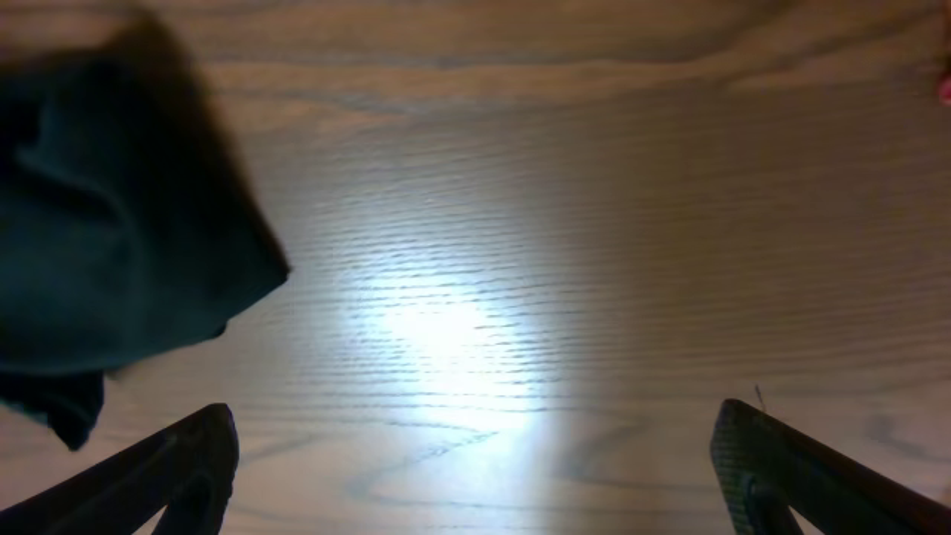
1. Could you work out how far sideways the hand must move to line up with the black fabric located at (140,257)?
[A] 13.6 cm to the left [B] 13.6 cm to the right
[A]
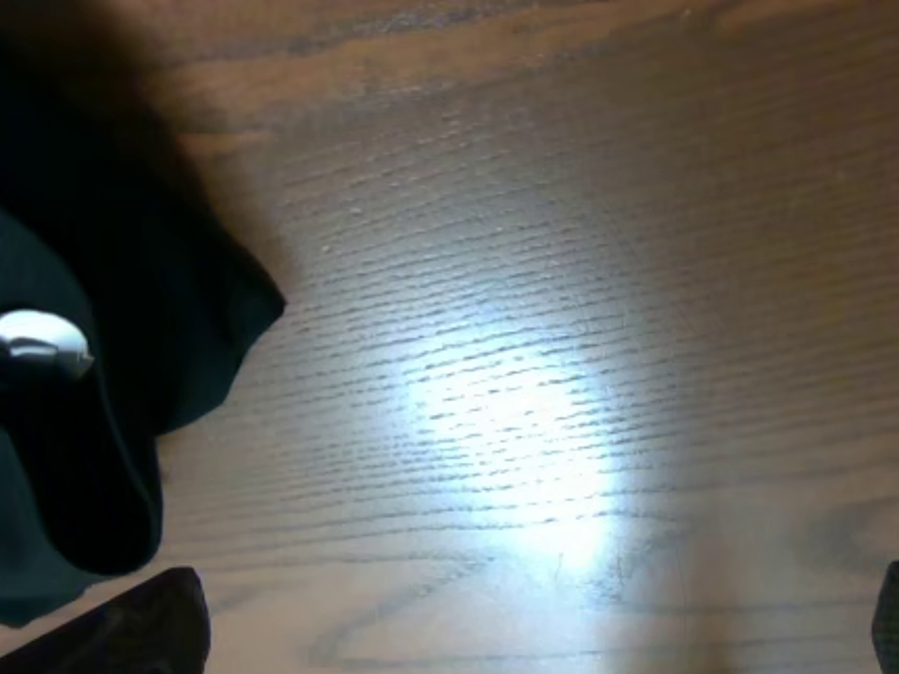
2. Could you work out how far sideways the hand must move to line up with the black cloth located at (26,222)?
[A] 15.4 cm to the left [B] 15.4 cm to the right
[A]
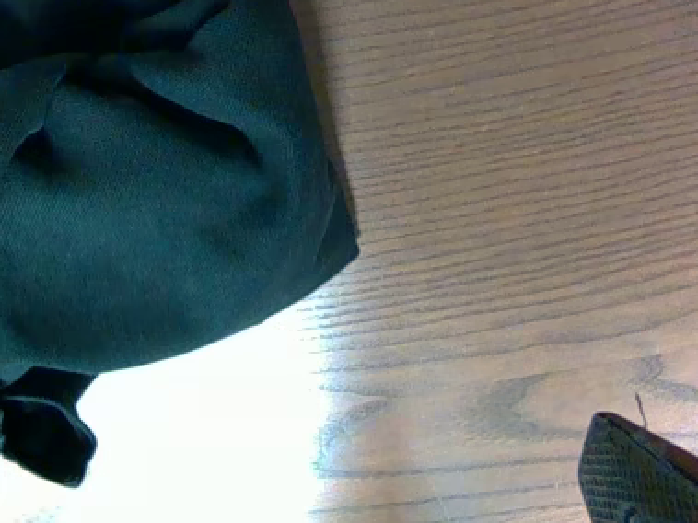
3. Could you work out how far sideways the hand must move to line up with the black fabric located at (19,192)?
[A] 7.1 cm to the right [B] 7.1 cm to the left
[B]
